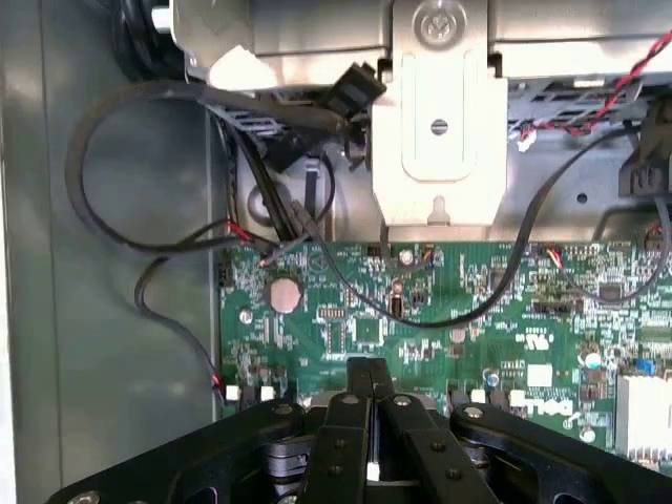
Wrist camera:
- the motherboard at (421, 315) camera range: 237 millimetres
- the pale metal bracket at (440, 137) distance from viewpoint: 150 millimetres
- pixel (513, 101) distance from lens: 177 millimetres
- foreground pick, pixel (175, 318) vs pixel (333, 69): pixel (333, 69)
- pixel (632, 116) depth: 194 millimetres
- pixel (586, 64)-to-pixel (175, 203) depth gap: 56 millimetres
